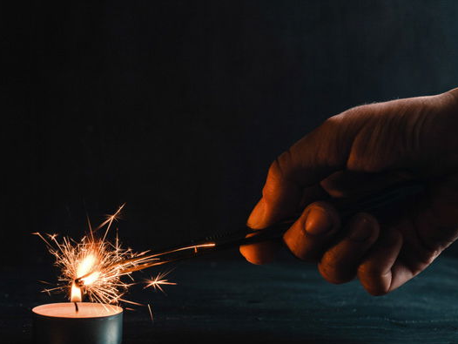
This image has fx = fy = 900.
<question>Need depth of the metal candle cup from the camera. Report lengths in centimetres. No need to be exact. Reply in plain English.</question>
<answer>Relative to the camera, the metal candle cup sits at a depth of 39 cm.</answer>
